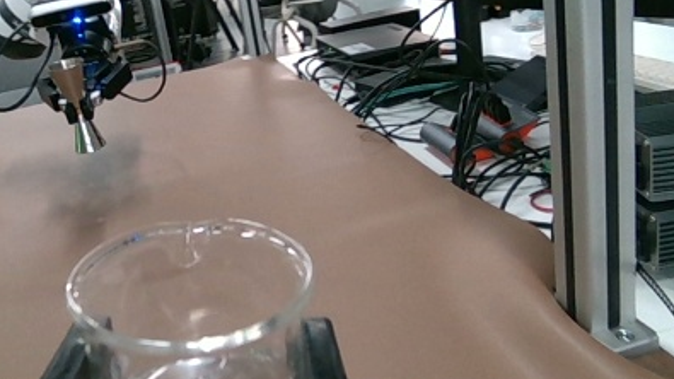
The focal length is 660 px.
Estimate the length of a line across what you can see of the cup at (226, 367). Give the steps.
Actual size ≈ 4.4 cm
Opposite edges: (92, 367), (306, 367)
Apparent size = 306 - 92 = 214 px
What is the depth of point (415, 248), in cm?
63.6
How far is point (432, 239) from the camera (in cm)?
64.4
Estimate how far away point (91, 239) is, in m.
0.779
